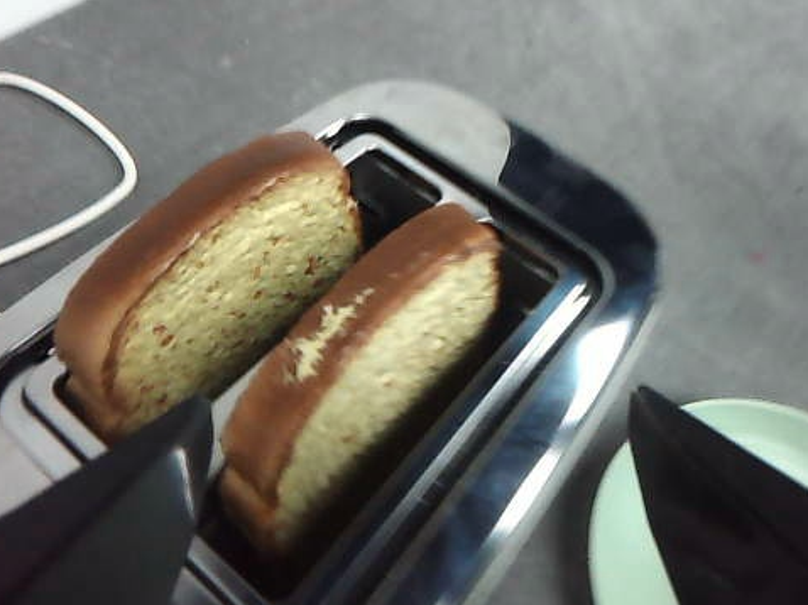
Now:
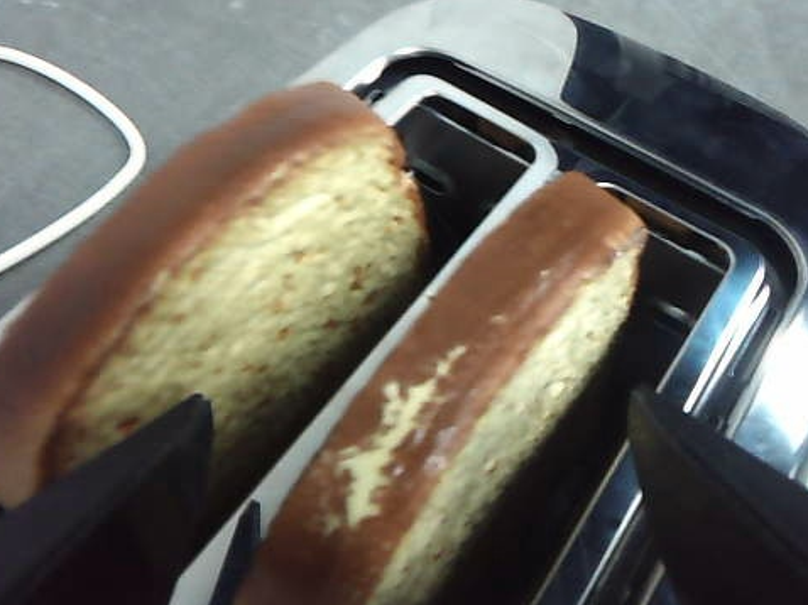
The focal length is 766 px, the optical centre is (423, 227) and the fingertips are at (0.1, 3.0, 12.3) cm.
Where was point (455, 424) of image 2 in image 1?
[364, 330]
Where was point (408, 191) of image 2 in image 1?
[350, 210]
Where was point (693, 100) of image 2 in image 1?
[555, 171]
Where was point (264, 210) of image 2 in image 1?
[259, 205]
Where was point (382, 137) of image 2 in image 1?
[337, 170]
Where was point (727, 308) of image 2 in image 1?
[553, 304]
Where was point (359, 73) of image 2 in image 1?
[325, 128]
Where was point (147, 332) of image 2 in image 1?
[183, 269]
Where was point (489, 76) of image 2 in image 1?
[415, 141]
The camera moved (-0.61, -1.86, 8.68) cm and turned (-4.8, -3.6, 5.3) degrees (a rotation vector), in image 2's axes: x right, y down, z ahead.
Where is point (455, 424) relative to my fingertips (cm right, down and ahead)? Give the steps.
In image 1: (364, 330)
Lens distortion: small
With the camera's turn undone = (364, 330) rotated by (4.8, 3.6, -5.3) degrees = (419, 268)
Disparity in y = 268 - 424 = -156 px
Pixels from centre = 268 - 227 = 41 px
Depth = (focal length · move down - pixels from centre · move ahead) / disparity = (766 · (-1.86) - 41 · 8.68) / (-156) = (-1424.76 - 355.88) / (-156) = -1780.64 / (-156) = 11.4 cm
Right of the camera = (x - centre x) · depth / focal length = (455 - 423) · 11.4 / 766 = 0.5 cm
Down from the camera = (y - centre y) · depth / focal length = (424 - 227) · 11.4 / 766 = 2.9 cm
Offset = (right, down, depth) - fingertips = (0.5, 2.9, 11.4) - (0.1, 3.0, 12.3) = (0.4, -0.1, -0.9) cm
Is that point where the fingertips would close? yes
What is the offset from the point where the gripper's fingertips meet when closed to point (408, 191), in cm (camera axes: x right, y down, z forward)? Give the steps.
In image 1: (350, 210)
Lens distortion: small
With the camera's turn undone = (350, 210) rotated by (4.8, 3.6, -5.3) degrees = (394, 150)
Disparity in y = 150 - 191 = -41 px
Pixels from centre = 150 - 227 = -77 px
Depth = (focal length · move down - pixels from centre · move ahead) / disparity = (766 · (-1.86) - (-77) · 8.68) / (-41) = (-1424.76 - (-668.36)) / (-41) = -756.4 / (-41) = 18.4 cm
Right of the camera = (x - centre x) · depth / focal length = (408 - 423) · 18.4 / 766 = -0.4 cm
Down from the camera = (y - centre y) · depth / focal length = (191 - 227) · 18.4 / 766 = -0.9 cm
Offset = (right, down, depth) - fingertips = (-0.4, -0.9, 18.4) - (0.1, 3.0, 12.3) = (-0.5, -3.9, 6.1) cm
Is that point where the fingertips would close? no
